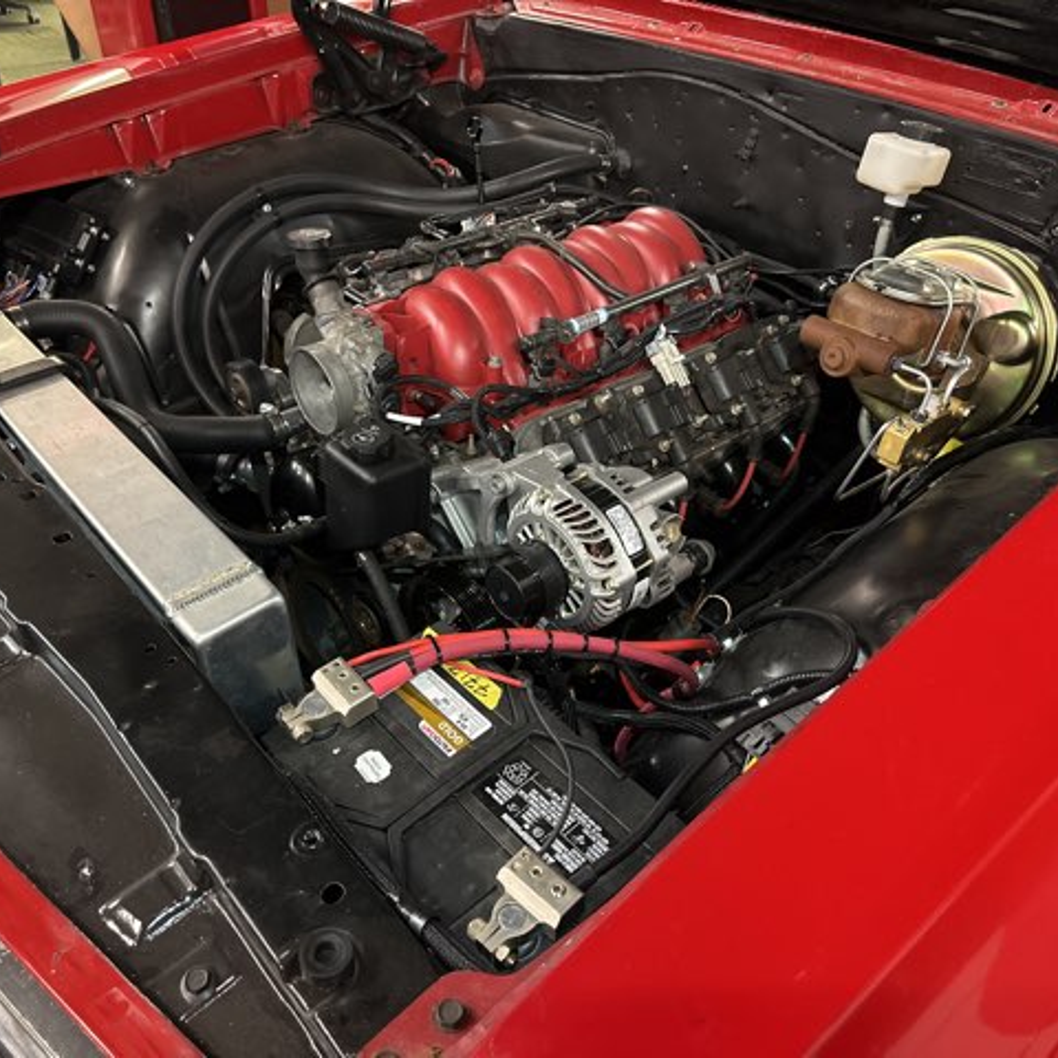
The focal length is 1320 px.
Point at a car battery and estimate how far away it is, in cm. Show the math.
Location: (468, 792)
Edges: (265, 743), (671, 832)
Size in pixels = √((671 − 265)² + (832 − 743)²) = 416 px
Physical size ≈ 24.0 cm
Depth = focal length × physical size ÷ size in pixels = 1320 × 24.0 ÷ 416 = 76.2 cm
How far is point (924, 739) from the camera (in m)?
0.65
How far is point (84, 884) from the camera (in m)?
0.68
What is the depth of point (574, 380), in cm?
106.8
